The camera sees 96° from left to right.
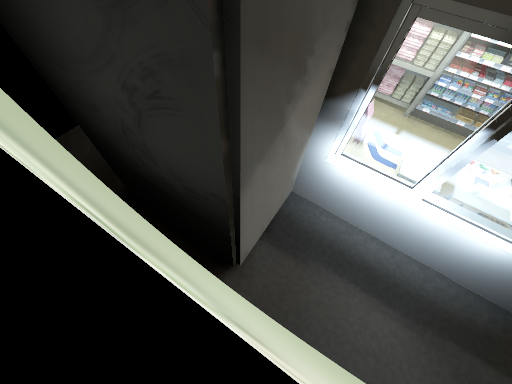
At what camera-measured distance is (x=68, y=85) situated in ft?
4.253

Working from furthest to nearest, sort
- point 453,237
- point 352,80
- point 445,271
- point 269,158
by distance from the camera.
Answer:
point 445,271 > point 453,237 > point 352,80 > point 269,158

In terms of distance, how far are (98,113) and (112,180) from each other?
1.692 metres

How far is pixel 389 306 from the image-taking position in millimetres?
2212

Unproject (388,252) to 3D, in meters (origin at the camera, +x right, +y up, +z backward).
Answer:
(1.442, -0.659, -2.503)

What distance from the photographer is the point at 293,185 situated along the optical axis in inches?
107.82

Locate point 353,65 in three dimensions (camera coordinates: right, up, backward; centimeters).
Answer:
(62.6, 81.2, -147.6)

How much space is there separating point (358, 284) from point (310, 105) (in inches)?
71.84

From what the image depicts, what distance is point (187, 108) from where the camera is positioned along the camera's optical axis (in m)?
0.804

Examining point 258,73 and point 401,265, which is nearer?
point 258,73

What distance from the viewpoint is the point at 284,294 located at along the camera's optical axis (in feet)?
7.268

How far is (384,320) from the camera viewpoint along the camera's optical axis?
214.5 centimetres

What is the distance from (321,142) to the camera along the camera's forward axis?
205.9 cm

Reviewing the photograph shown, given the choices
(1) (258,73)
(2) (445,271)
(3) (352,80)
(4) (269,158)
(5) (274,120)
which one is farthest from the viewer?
(2) (445,271)

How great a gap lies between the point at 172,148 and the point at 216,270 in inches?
60.94

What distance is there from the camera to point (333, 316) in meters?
2.138

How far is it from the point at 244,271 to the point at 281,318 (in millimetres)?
541

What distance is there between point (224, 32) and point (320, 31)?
0.623 meters

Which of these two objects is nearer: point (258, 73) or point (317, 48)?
point (258, 73)

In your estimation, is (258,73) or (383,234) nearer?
(258,73)

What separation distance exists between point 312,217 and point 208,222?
1420 millimetres

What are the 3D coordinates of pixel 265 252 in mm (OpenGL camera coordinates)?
(100, -638, -2425)

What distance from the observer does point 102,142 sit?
1751 millimetres
